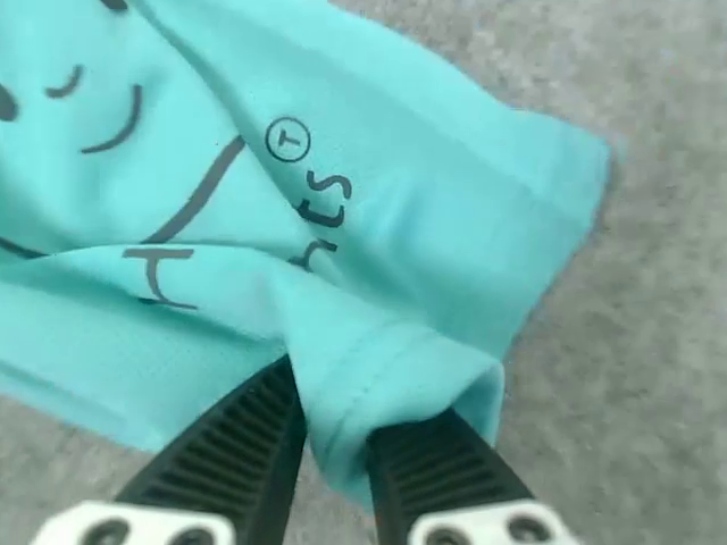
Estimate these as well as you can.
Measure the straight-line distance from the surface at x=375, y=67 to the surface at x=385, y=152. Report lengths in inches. 1 inch
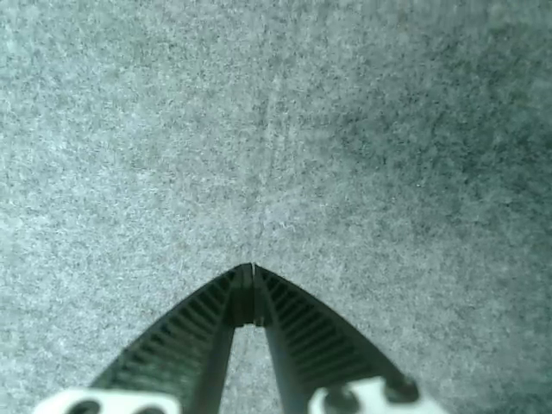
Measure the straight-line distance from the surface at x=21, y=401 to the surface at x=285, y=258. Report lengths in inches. 8 inches
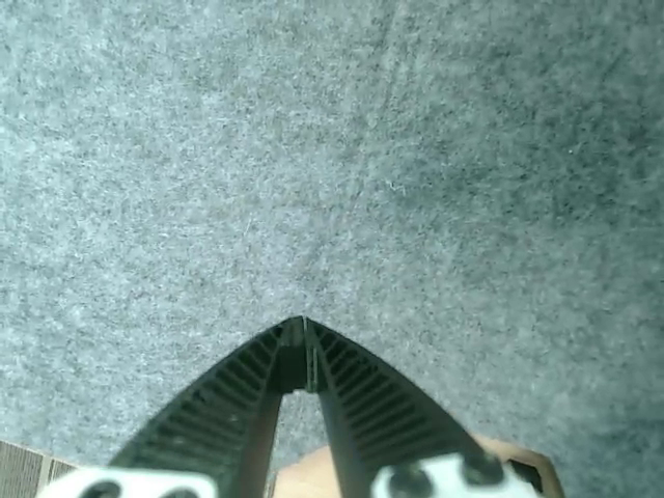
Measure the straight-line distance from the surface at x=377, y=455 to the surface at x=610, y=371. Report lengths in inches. 6 inches
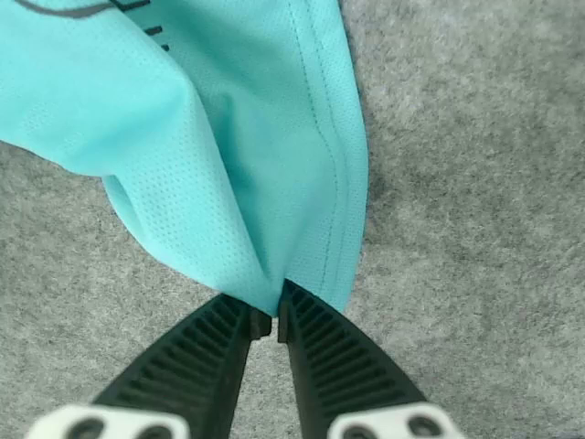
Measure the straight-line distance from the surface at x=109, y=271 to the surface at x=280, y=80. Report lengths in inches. 5 inches
